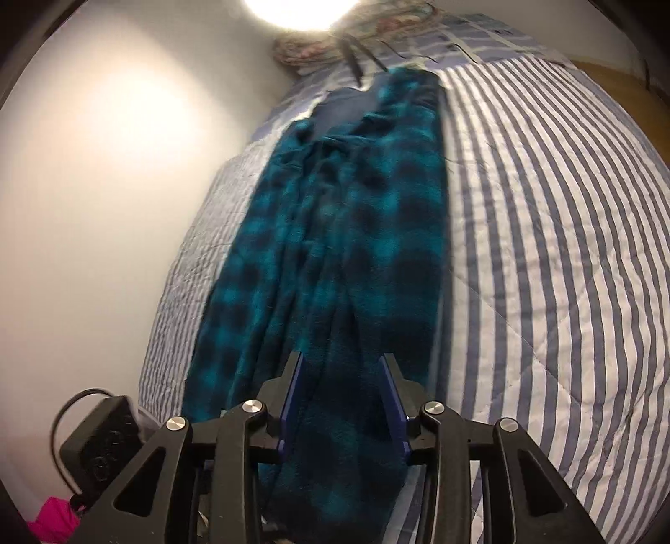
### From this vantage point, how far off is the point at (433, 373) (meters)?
About 0.178 meters from the camera.

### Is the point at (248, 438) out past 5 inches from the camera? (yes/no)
no

